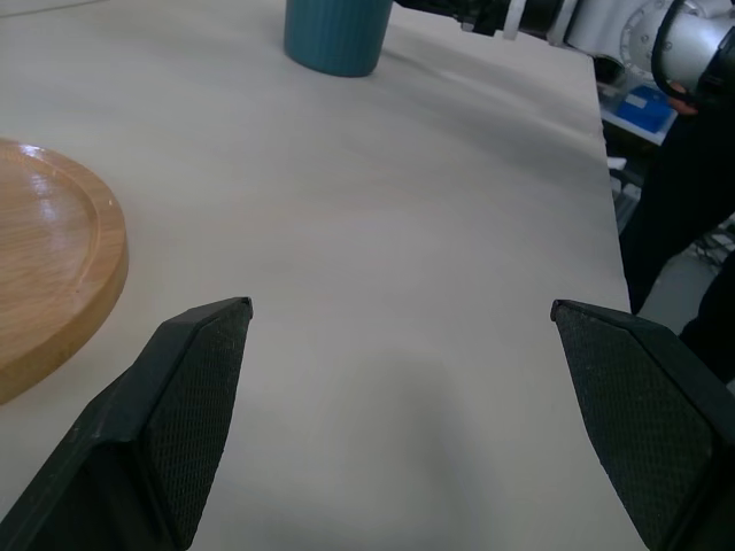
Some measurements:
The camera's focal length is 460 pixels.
between point (x=571, y=127) and point (x=466, y=405) which is further from camera
Point (x=571, y=127).
I'd like the distance from the camera to point (x=53, y=169).
About 17.1 centimeters.
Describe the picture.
Two black gripper fingers reach over a pale tabletop with a round wooden board at the left, a teal container at the top, and part of a robot arm and a person's dark-clothed legs at the right.
How much greater is the camera distance to the point at (x=45, y=263) than to point (x=618, y=327)?
About 6.2 centimeters.
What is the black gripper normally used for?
It is normally used for grasping and holding objects.
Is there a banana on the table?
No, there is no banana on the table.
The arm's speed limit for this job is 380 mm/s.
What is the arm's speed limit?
The arm's speed limit is 380 mm/s.
whats closer to the camera point (x=194, y=330) or point (x=373, y=534)
Point (x=194, y=330).
